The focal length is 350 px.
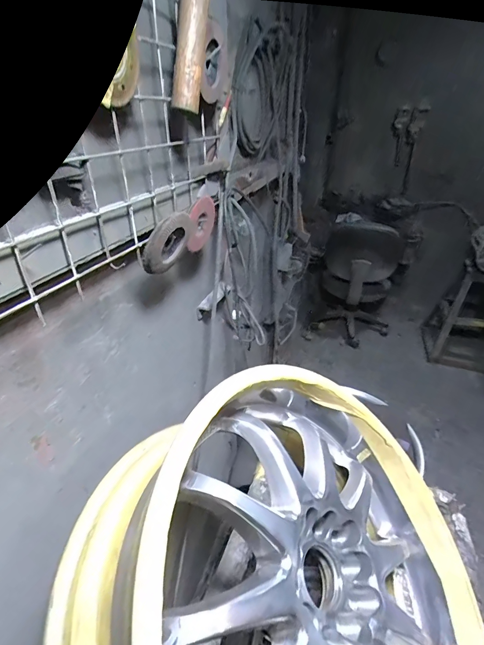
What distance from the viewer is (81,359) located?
1.516ft

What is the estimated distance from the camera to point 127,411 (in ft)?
1.899

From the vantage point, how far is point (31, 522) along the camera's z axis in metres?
0.425

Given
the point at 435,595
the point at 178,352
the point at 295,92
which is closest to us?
the point at 435,595

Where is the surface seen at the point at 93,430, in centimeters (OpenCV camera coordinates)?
(-22.0, 16.0, 51.4)

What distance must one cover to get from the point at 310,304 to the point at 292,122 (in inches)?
42.94

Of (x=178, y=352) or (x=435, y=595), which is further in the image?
(x=178, y=352)

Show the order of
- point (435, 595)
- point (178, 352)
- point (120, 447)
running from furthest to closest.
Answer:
point (178, 352)
point (120, 447)
point (435, 595)

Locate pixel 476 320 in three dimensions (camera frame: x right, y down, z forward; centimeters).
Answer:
(117.2, -1.2, 172.8)

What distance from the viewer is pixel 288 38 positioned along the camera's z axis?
0.919m

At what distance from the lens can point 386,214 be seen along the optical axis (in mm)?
1793

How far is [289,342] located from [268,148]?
1064mm

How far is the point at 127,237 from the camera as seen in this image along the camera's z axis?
43.7 centimetres

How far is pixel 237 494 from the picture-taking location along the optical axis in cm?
35.1

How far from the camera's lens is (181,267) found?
0.619 m

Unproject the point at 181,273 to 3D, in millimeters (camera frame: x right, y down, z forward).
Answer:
(-110, -90, 632)

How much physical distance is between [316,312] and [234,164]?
1.199 metres

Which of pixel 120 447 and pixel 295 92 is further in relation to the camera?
pixel 295 92

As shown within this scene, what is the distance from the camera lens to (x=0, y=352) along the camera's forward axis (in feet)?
1.161

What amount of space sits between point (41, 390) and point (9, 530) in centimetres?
16.1

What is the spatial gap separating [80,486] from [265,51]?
3.407 feet

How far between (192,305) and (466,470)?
1.287 meters

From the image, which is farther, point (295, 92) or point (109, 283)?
point (295, 92)
